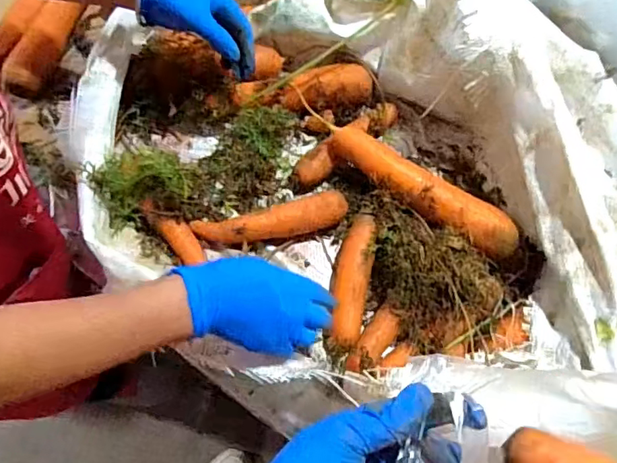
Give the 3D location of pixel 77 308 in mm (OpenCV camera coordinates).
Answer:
(-163, 54, 368)

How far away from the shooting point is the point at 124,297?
1.273 ft

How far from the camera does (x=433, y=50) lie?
579 millimetres

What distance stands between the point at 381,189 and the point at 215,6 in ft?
0.82

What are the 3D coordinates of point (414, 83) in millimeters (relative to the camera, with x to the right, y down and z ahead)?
(120, -169, 592)

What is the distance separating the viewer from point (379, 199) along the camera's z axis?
56.1 cm

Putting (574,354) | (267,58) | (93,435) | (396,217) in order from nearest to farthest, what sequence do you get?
(574,354), (396,217), (267,58), (93,435)

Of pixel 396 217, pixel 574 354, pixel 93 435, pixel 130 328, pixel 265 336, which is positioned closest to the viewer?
pixel 130 328

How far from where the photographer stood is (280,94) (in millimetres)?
603

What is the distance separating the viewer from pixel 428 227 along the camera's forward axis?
21.47 inches

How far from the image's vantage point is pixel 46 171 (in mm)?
610

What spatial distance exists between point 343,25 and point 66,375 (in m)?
0.46

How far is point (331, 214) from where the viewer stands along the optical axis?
55.7 centimetres

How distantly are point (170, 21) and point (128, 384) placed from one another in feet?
2.99

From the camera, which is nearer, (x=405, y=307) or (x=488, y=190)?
(x=405, y=307)

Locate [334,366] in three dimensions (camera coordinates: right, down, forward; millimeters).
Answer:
(23, 118, 455)

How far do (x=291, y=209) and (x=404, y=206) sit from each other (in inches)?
4.73

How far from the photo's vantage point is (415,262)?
20.02 inches

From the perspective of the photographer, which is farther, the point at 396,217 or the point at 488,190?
the point at 488,190

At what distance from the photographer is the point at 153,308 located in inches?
15.51

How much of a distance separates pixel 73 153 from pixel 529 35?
47.8 centimetres

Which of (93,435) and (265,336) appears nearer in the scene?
(265,336)

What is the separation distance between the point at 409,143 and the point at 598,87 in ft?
0.68
